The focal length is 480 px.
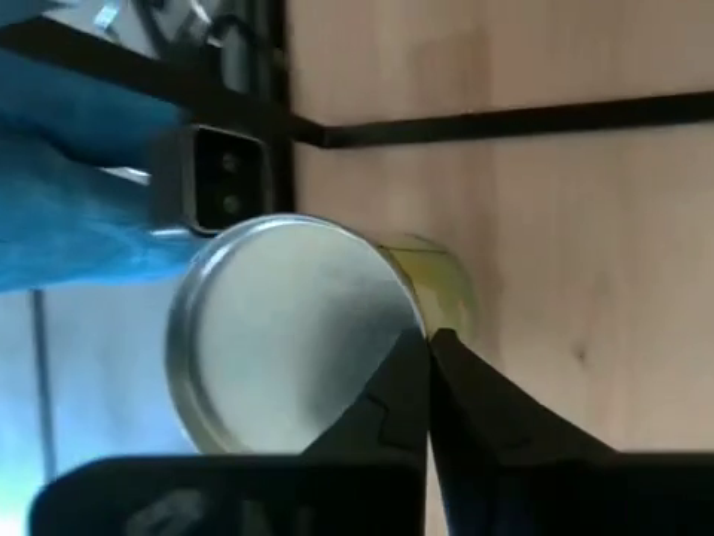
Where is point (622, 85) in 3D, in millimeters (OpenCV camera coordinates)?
(91, -62, 158)

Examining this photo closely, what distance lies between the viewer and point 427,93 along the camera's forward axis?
0.193m

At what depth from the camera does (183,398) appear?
13.2 cm

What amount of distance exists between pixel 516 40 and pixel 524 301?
9.7cm

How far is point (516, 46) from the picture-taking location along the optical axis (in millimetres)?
175

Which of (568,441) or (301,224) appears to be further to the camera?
(301,224)

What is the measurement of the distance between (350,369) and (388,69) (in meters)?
0.136

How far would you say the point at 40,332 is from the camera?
171.6 centimetres

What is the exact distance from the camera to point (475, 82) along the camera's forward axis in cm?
18.3

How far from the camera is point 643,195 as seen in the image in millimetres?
157

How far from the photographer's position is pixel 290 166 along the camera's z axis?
0.229 m

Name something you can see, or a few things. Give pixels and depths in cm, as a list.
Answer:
- green can [298, 331]: 12.4 cm

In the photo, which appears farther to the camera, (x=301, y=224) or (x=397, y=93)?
(x=397, y=93)

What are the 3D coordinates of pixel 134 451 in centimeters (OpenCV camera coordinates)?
(-68.9, 57.2, 154.1)

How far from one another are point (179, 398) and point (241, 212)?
0.101m

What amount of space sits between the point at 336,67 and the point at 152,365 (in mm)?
1442

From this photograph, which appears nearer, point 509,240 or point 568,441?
point 568,441

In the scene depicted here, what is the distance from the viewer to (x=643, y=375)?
0.160 m
